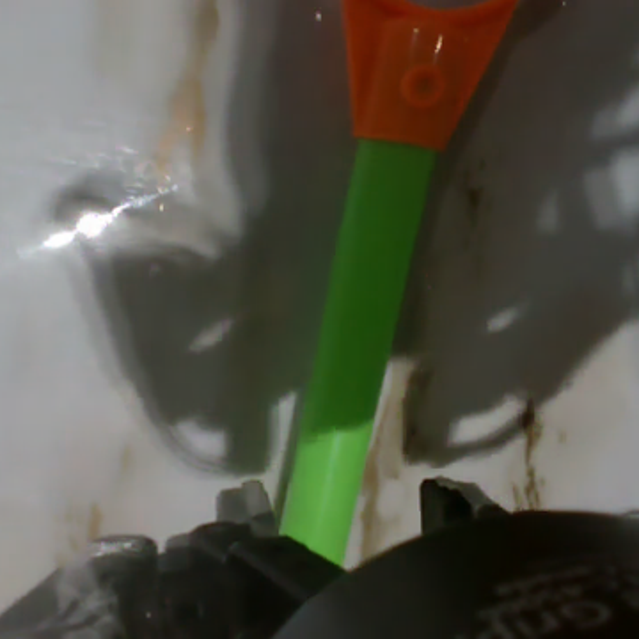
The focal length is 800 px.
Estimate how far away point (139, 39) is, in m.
0.203
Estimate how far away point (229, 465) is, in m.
0.241
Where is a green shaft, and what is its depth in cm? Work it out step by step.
Position in the image: (393, 165)
Endpoints: (321, 342), (388, 357)
Apparent span = sqrt((388 - 321)^2 + (357 - 342)^2) = 69 px
Real span ≈ 1.8 cm
Distance = focal length * real span / apparent span = 800 * 1.8 / 69 = 20.9 cm
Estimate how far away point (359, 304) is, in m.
0.200
